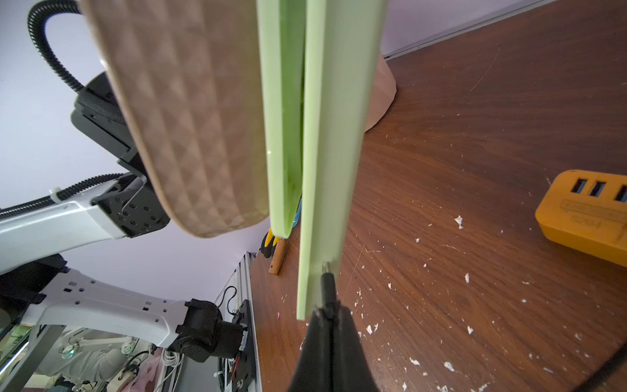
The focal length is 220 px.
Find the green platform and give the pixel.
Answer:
[282,136]

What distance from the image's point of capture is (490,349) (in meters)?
0.184

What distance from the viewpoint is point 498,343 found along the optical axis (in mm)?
182

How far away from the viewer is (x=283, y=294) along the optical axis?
460 millimetres

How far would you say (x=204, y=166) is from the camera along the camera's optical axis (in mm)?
81

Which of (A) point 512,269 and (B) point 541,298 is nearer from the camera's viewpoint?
(B) point 541,298

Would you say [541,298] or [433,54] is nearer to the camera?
[541,298]

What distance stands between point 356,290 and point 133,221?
0.303m

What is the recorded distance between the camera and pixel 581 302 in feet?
0.520

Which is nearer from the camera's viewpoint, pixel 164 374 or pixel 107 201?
pixel 107 201

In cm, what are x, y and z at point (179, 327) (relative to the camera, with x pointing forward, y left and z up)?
(41.5, 27.4, -22.9)

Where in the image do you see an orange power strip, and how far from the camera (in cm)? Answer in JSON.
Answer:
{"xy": [583, 216], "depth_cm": 15.6}

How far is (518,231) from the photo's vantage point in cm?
20.6

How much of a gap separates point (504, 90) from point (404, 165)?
14.9cm

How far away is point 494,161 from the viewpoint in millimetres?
252

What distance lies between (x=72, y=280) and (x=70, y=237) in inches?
4.99

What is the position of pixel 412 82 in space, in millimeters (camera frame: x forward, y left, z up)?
(447, -180, 219)

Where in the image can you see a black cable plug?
(327, 285)

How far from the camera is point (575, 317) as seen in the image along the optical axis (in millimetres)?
157
